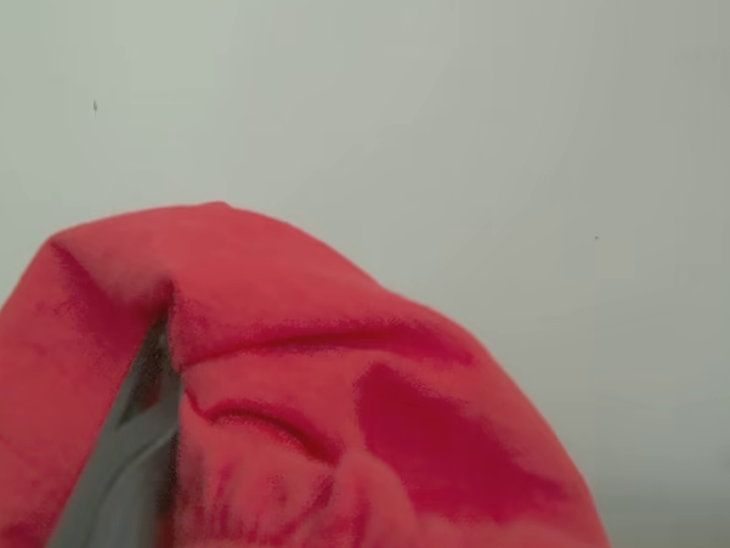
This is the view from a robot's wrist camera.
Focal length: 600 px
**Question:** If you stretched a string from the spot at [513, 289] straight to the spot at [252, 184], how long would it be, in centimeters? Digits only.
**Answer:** 31

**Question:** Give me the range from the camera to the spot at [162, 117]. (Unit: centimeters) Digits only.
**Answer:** 54

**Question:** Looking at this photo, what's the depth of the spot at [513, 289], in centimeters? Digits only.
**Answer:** 71

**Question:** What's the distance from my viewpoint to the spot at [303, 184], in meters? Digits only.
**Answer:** 0.60

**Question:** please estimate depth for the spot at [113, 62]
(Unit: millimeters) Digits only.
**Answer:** 508

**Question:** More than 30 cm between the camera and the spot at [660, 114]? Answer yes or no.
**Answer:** Yes

